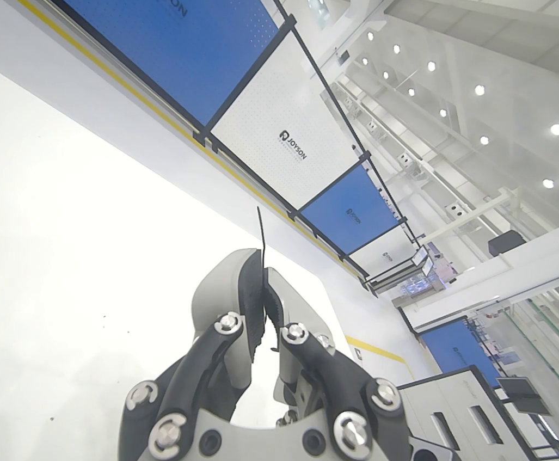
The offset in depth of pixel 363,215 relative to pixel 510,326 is -1.7 m.
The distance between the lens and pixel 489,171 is 5.2 m.
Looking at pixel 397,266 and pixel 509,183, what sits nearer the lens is pixel 397,266.
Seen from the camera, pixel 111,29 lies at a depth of 1.8 m.
